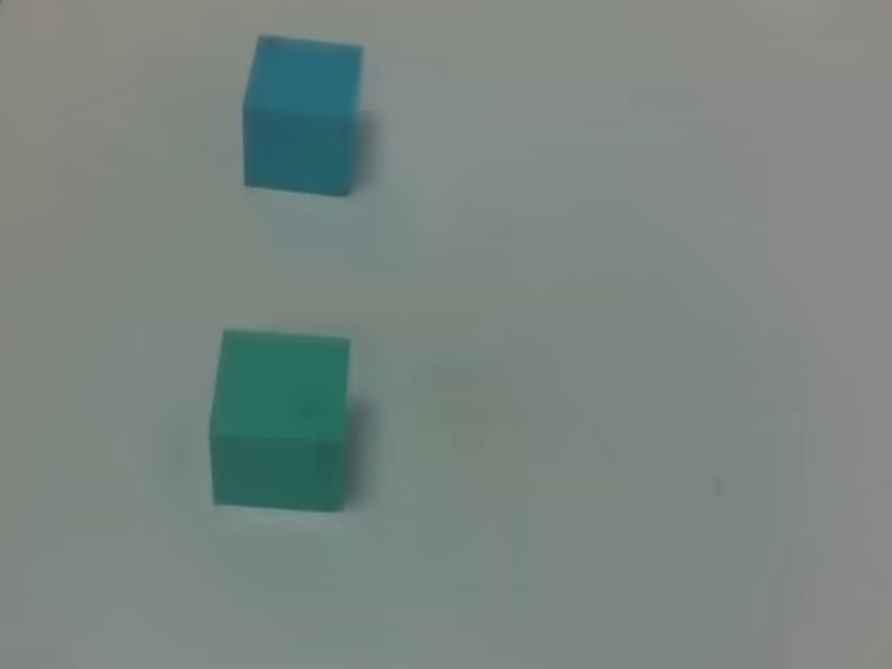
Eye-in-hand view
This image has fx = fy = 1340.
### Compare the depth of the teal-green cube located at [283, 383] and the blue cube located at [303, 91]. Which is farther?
the blue cube

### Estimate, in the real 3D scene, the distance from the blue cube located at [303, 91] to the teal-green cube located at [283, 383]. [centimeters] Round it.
14 centimeters

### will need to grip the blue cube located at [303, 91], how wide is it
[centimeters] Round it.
4 centimeters

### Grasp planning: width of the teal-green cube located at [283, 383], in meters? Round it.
0.04 meters

